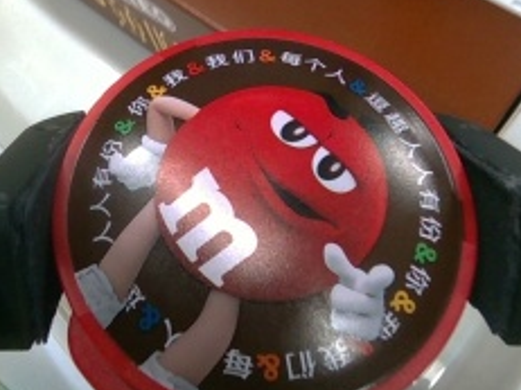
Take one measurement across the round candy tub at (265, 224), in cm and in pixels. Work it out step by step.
Physical span: about 6.4 cm
Edge pixels: (57, 215), (472, 215)
Span in the image = 472 - 57 = 415 px
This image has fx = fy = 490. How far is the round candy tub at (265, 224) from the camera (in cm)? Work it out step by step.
Depth = focal length * physical span / span in the image = 490 * 6.4 / 415 = 7.6 cm
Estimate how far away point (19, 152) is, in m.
0.08
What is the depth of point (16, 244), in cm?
6.7
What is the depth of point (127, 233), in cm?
7.4
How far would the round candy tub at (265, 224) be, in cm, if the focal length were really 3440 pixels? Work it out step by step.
Depth = focal length * physical span / span in the image = 3440 * 6.4 / 415 = 53.1 cm
